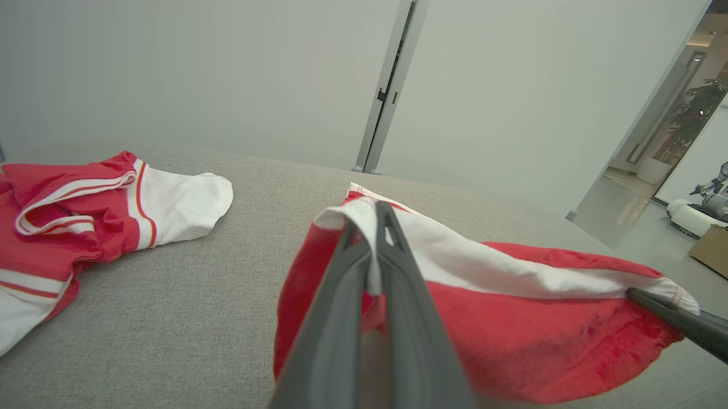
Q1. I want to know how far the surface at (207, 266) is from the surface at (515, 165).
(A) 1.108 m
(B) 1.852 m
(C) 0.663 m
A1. A

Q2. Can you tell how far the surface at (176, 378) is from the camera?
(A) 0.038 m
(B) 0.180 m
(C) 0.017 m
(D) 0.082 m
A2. B

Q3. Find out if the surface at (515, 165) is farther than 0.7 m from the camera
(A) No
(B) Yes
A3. B

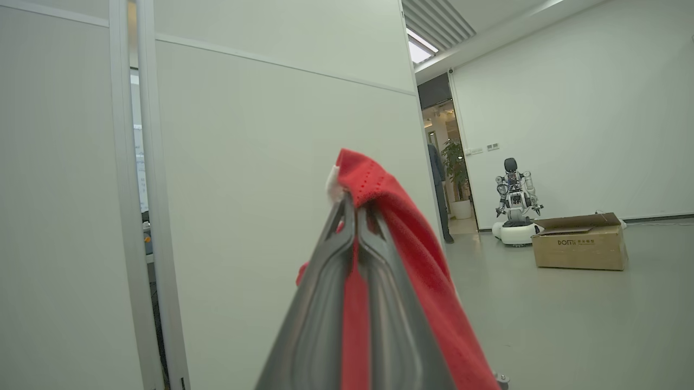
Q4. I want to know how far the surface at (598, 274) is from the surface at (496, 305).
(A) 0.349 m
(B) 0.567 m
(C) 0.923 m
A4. C

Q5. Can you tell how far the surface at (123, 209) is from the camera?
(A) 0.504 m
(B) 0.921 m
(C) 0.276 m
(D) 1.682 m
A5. A

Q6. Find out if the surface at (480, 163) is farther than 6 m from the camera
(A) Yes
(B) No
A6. B

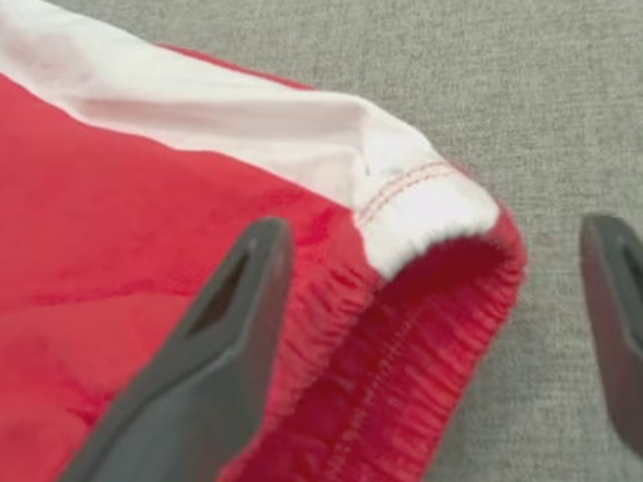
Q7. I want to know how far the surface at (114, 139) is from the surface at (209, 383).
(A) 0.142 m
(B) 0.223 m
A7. A

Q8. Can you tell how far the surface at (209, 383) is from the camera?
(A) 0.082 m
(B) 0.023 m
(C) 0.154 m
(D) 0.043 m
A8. A

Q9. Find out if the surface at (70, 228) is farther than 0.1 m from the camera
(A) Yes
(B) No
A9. A

